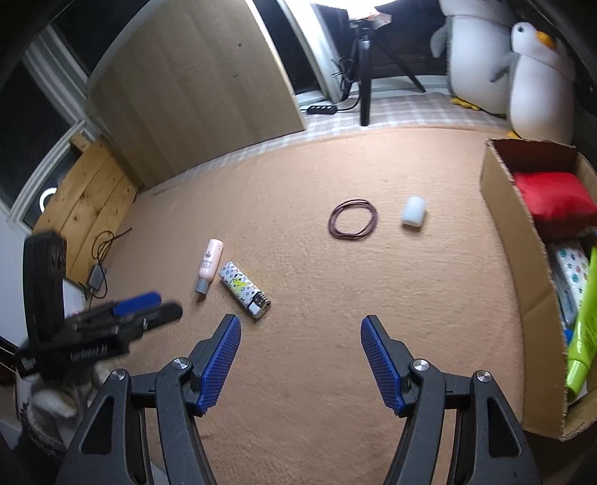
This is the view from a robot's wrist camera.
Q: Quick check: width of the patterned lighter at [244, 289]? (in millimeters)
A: Around 25 mm, I'd say.
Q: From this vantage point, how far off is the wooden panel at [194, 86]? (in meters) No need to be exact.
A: Roughly 0.33 m.
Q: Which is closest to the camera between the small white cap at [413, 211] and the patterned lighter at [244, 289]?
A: Should be the small white cap.
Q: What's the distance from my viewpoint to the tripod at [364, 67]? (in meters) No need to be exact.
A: The depth is 0.26 m.
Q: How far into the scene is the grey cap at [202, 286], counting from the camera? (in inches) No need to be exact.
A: It's about 10 in away.
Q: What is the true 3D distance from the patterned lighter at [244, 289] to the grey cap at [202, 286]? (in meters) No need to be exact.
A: The distance is about 0.06 m.
